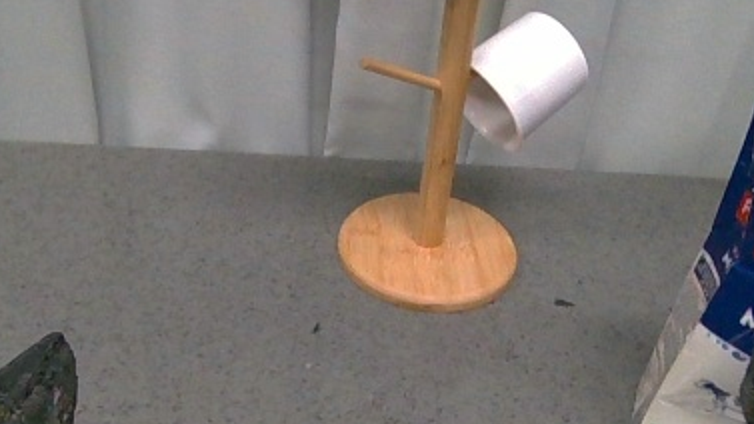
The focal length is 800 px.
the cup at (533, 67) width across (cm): 6.2
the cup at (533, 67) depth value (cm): 50.5
